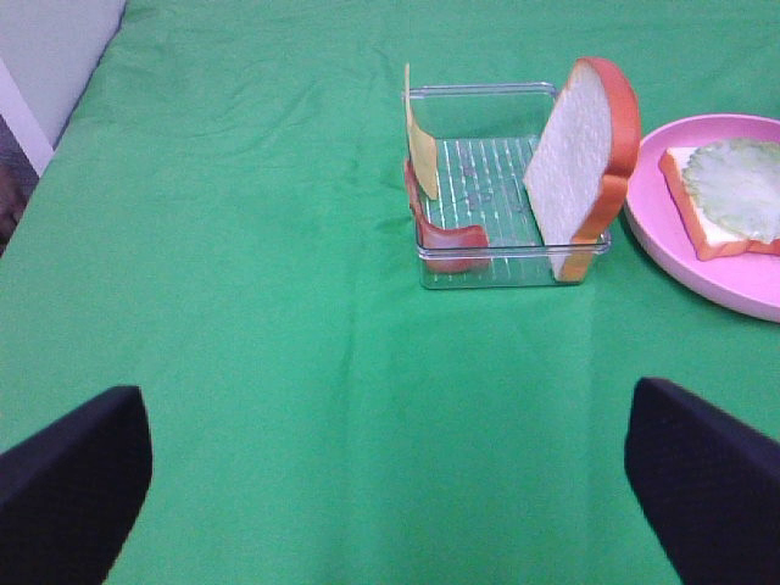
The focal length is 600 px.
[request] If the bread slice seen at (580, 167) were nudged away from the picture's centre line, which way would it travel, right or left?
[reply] right
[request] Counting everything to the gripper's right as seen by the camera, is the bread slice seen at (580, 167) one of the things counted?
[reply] yes
